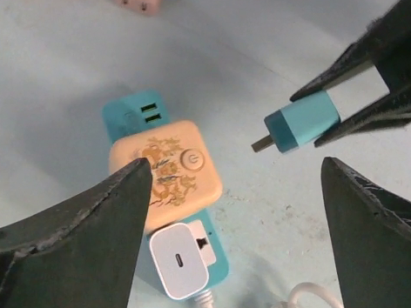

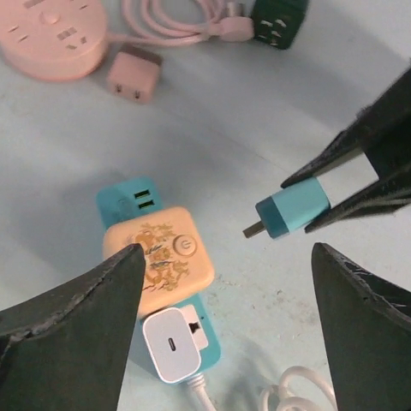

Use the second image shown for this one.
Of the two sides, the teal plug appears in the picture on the right.
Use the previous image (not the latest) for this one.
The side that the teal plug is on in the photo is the right.
